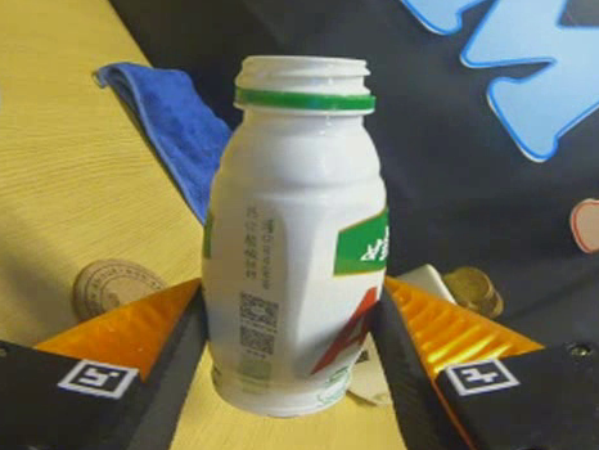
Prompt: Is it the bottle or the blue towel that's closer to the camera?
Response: bottle

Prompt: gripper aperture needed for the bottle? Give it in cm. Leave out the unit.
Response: 5.1

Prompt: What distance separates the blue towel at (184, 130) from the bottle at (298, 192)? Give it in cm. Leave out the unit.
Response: 33.6

